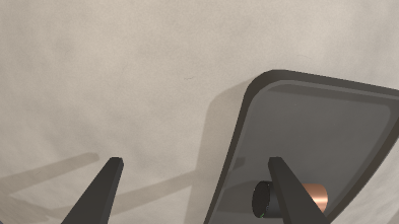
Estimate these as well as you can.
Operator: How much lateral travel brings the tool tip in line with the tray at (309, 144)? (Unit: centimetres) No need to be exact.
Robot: right by 7 cm
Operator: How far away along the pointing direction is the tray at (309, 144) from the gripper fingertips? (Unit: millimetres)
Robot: 10 mm
